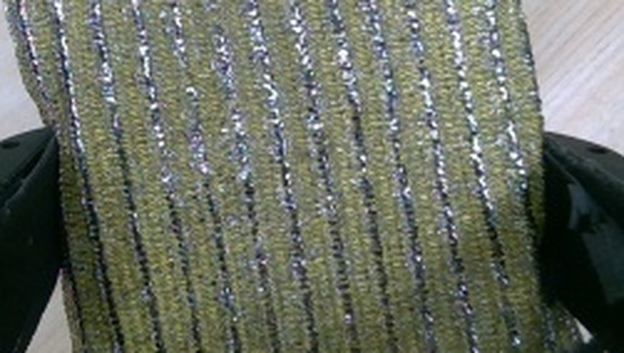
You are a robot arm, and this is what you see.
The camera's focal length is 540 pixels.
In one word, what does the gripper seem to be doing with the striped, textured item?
Grasping
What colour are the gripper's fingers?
Black
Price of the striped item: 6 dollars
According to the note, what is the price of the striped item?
The striped item costs 6 dollars.
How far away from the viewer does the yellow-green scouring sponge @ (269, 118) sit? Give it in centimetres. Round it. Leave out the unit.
9
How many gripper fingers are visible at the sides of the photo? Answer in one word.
Two
